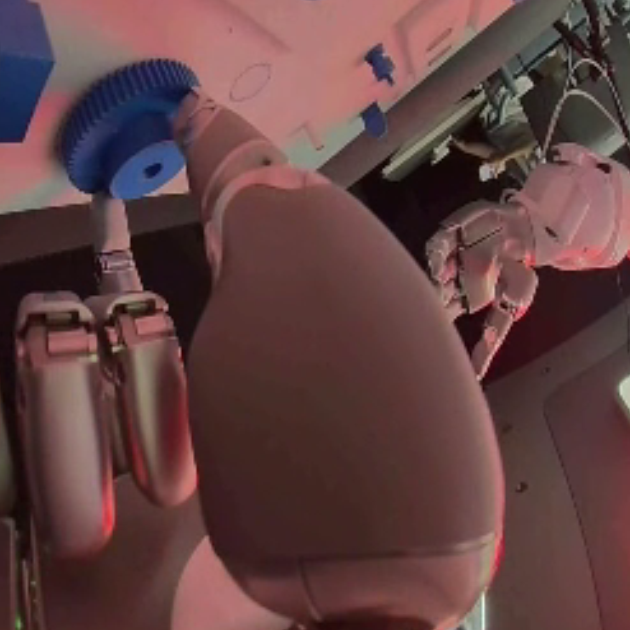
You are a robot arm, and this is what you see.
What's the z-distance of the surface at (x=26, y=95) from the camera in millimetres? 45 millimeters
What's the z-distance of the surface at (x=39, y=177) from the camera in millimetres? 102 millimeters
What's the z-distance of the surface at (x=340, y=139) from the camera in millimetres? 340 millimeters
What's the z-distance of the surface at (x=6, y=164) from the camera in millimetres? 82 millimeters
